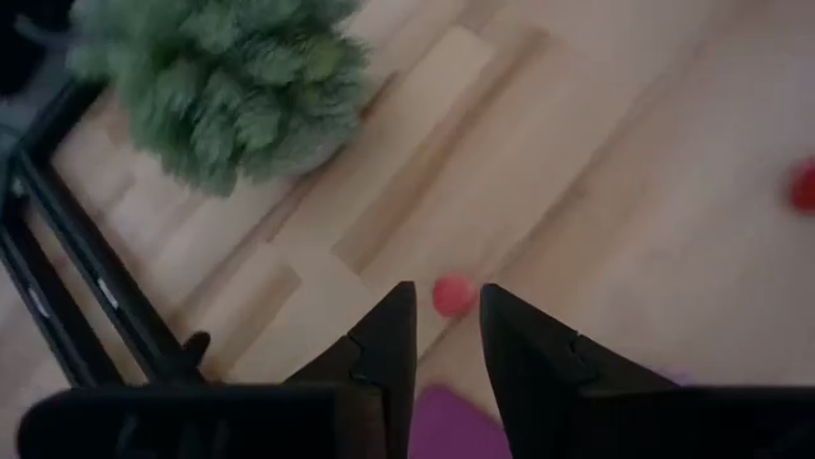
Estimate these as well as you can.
**Would you say the small red bumpy berry at pixel (453, 288) is left or right of the gripper?**
right

**Suppose you drive the end effector forward by 20 cm. Would you still come up short of the small red bumpy berry at pixel (453, 288)? (Y/N)**
N

